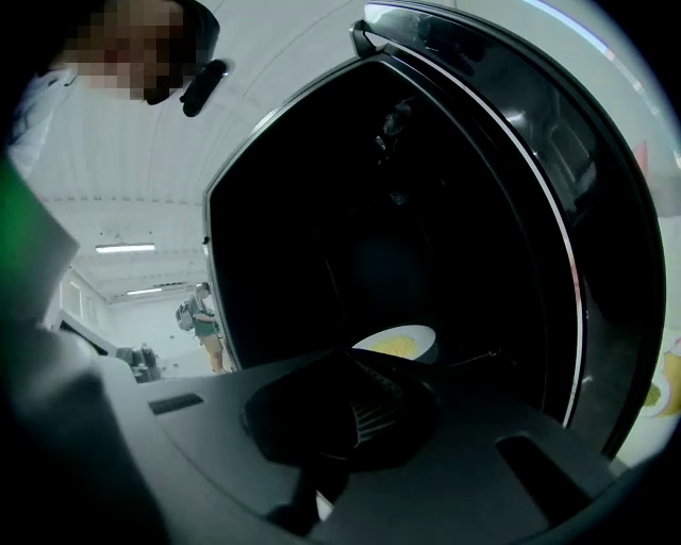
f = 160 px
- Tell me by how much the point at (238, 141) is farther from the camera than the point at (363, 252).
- 39.1 inches
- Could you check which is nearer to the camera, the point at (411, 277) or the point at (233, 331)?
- The point at (233, 331)
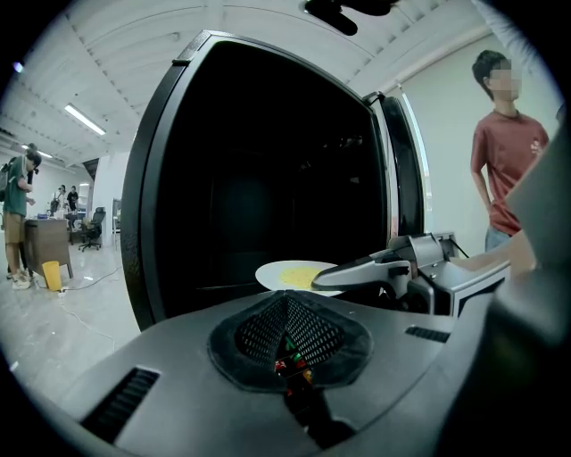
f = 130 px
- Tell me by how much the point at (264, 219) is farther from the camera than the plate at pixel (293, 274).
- 9.0 inches
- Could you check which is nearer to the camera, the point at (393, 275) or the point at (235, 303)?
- The point at (235, 303)
